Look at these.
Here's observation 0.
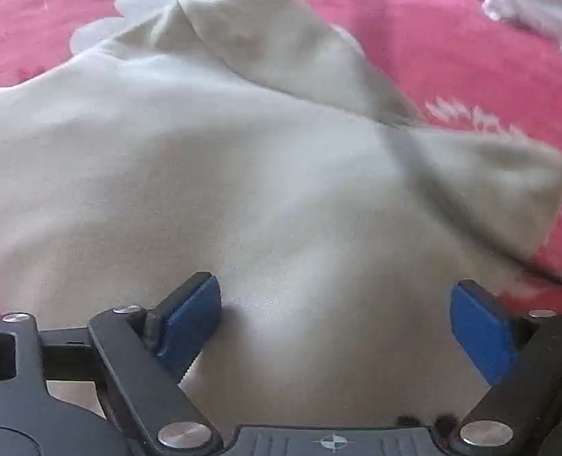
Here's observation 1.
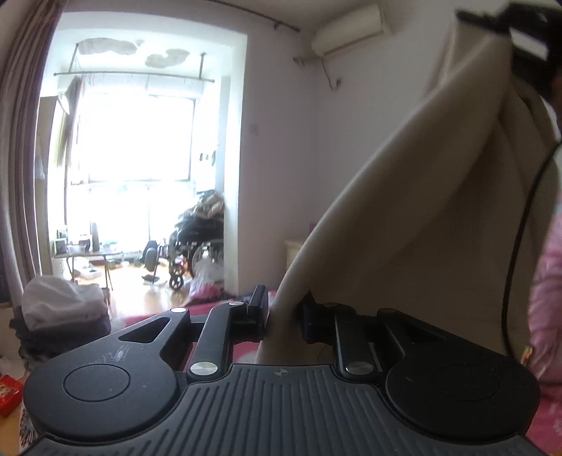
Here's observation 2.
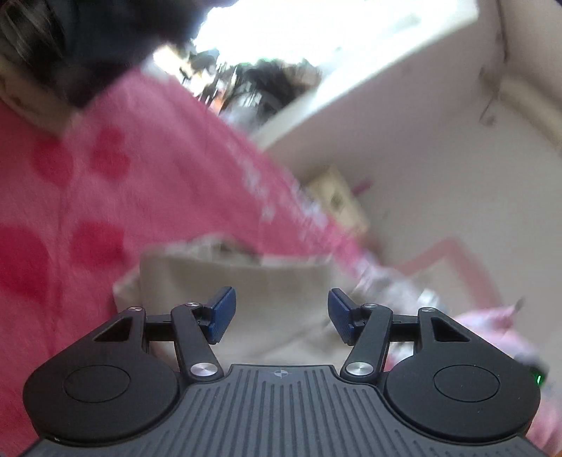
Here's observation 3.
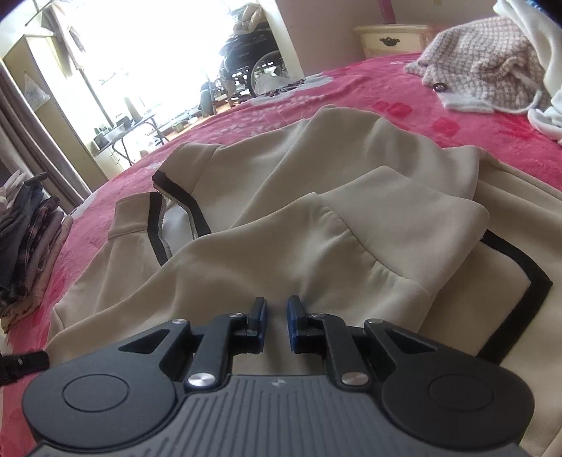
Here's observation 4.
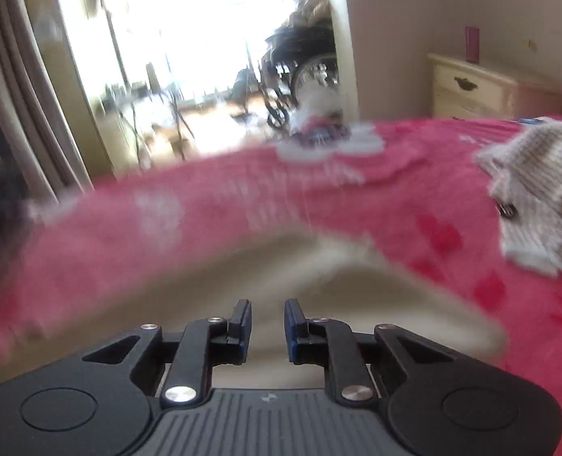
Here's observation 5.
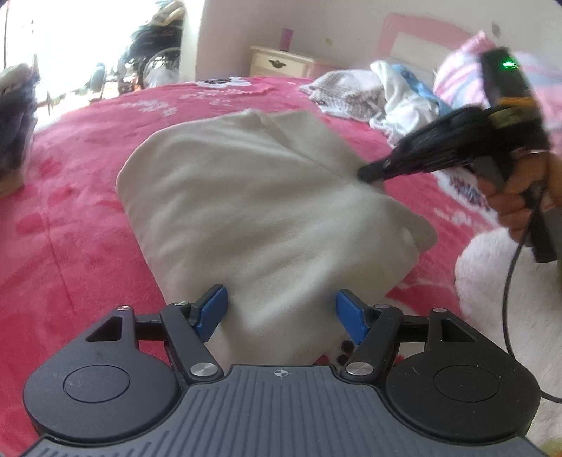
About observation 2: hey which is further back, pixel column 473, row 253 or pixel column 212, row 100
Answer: That's pixel column 212, row 100.
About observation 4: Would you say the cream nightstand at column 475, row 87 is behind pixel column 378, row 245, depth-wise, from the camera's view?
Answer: yes
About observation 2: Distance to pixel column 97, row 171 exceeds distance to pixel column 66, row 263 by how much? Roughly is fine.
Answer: Pixel column 97, row 171 sits 6 centimetres further back.
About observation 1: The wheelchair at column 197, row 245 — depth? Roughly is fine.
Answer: Looks like 218 centimetres.
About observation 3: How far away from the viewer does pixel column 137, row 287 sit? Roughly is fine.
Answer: That's 21 centimetres.
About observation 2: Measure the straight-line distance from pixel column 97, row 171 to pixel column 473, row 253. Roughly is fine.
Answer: 168 centimetres or so.
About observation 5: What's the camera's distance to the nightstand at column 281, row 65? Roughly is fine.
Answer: The camera is 133 centimetres from the nightstand at column 281, row 65.
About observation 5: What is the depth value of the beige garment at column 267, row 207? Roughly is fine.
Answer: The depth is 18 centimetres.
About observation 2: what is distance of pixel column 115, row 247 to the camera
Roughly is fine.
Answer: It's 15 centimetres away.
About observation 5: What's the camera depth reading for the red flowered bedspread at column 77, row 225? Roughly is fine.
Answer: I'd say 22 centimetres.
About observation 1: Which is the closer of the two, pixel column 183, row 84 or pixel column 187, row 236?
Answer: Pixel column 187, row 236 is nearer the lens.
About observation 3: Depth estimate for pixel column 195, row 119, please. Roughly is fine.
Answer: The depth is 249 centimetres.
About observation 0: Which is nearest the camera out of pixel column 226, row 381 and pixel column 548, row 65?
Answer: The nearer one is pixel column 226, row 381.
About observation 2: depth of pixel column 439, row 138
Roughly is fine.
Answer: Estimated at 164 centimetres.
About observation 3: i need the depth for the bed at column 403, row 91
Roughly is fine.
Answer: It's about 34 centimetres away.
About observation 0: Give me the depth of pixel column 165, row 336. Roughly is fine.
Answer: 10 centimetres from the camera.
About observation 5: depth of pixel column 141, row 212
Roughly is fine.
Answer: The depth is 18 centimetres.
